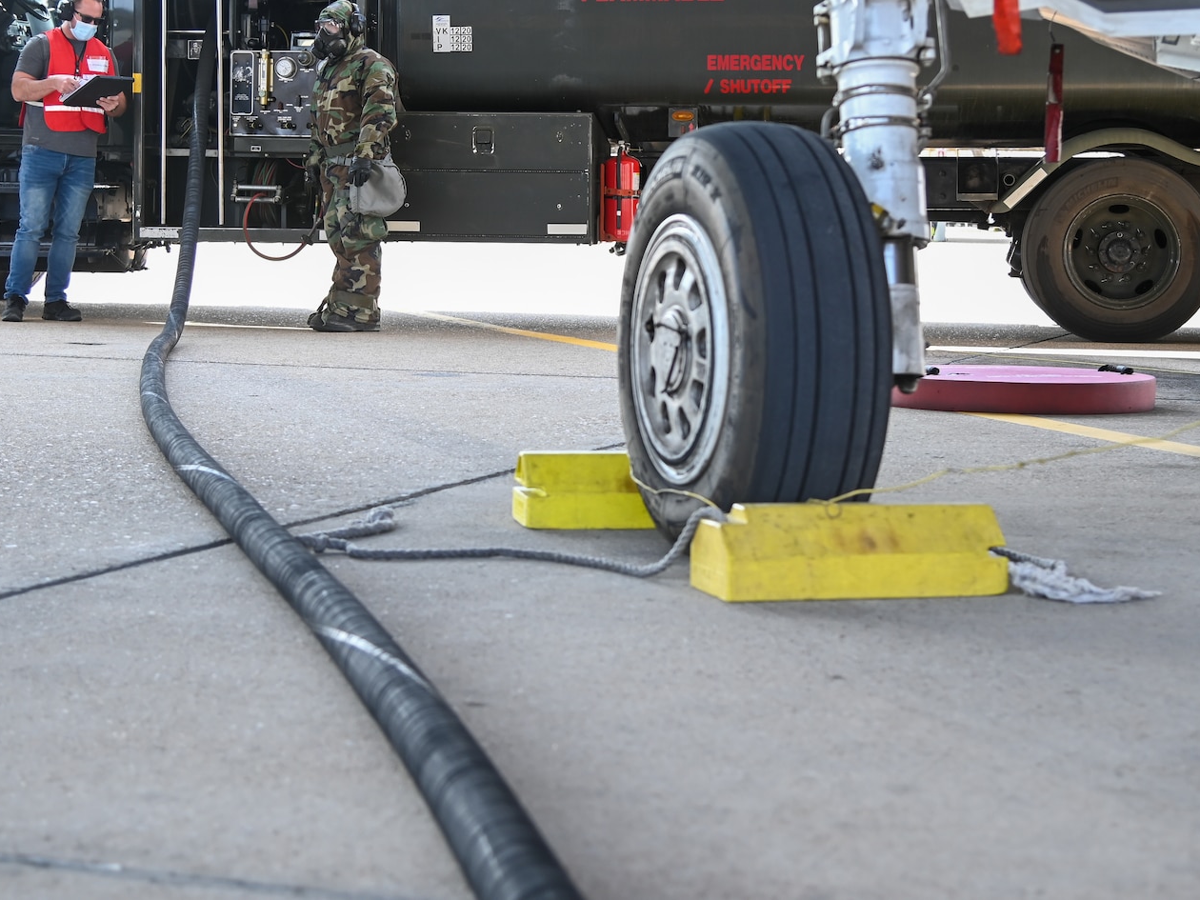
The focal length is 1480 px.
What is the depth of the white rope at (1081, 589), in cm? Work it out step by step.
Endpoints: (991, 552), (1158, 592)
True size ≈ 27.0 cm
Size in pixels = √((1158 − 991)² + (592 − 552)²) = 172 px
Distance = focal length × true size / size in pixels = 1480 × 27.0 / 172 = 232.3 cm
